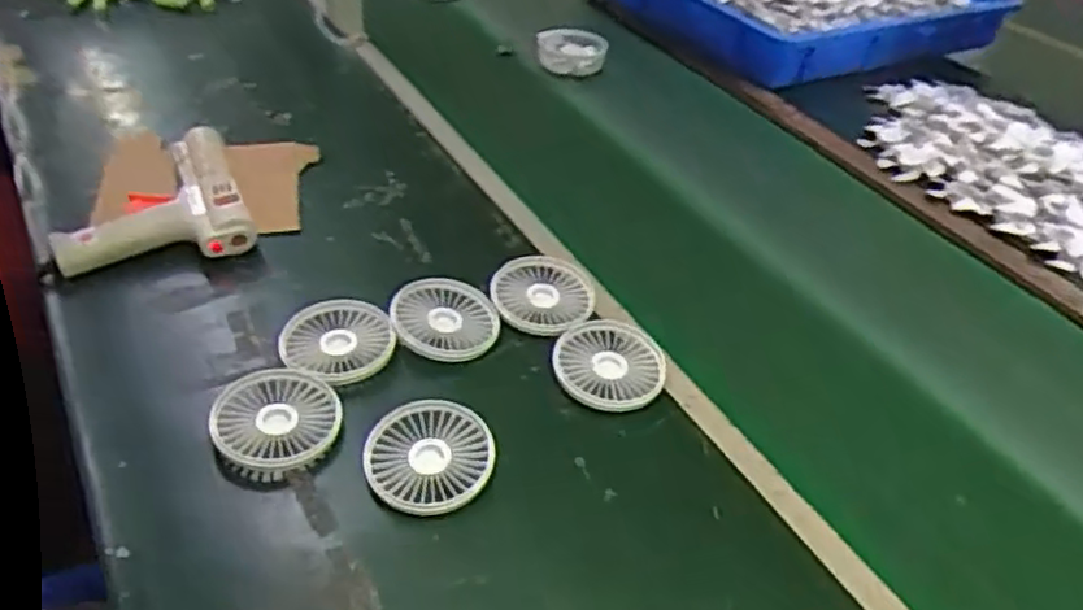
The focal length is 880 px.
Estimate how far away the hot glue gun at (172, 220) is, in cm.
80.8
